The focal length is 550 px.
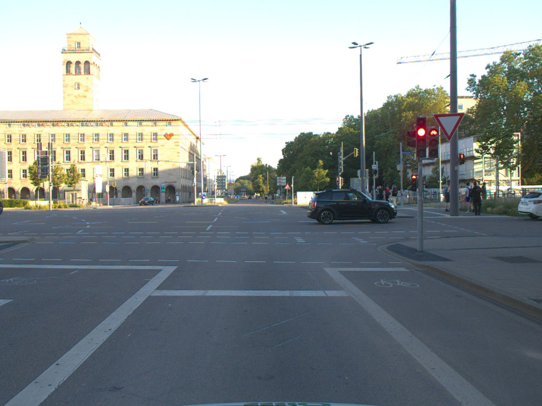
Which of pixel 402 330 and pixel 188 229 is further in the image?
pixel 188 229

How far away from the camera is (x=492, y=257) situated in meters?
13.6

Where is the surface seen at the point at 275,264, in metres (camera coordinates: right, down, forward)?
(0.09, 1.35, 12.72)

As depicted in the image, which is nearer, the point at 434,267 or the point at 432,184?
the point at 434,267

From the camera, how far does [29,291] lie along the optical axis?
350 inches

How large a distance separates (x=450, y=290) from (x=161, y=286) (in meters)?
4.92

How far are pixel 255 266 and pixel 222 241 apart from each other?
5887 millimetres

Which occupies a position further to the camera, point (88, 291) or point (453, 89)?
point (453, 89)

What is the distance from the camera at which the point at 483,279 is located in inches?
385

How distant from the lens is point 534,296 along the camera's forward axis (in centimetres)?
820

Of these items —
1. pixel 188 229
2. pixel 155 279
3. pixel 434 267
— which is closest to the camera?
pixel 155 279

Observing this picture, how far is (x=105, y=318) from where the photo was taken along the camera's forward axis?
23.0 feet

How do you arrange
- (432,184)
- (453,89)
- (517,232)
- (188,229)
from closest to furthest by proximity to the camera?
(517,232) < (188,229) < (453,89) < (432,184)

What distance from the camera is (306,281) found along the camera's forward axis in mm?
10144

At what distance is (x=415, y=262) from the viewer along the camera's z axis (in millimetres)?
12956

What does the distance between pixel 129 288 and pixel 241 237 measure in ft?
35.1

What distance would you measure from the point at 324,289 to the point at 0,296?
5150 mm

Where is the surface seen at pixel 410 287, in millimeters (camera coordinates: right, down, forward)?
(2447, 1404, 9645)

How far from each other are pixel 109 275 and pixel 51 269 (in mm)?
1560

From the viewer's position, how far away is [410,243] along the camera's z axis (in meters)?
17.7

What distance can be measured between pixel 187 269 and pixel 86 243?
270 inches

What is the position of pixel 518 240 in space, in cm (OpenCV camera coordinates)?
(803, 115, 1794)

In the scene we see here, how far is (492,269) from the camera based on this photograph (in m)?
11.3
